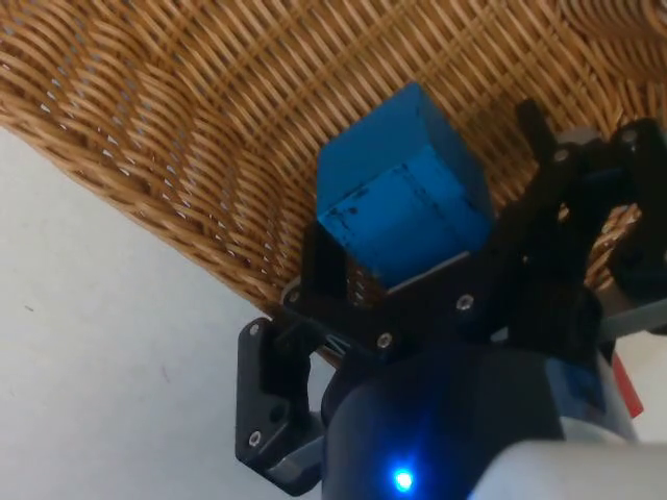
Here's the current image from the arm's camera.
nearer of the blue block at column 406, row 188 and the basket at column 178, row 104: The blue block.
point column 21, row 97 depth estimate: 0.206 m.
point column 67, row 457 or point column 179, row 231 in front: Point column 179, row 231.
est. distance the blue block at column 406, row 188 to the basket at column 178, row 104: 0.100 m.
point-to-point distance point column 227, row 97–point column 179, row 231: 0.063 m.
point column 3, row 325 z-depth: 0.354 m.
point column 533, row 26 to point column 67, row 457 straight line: 0.393 m.
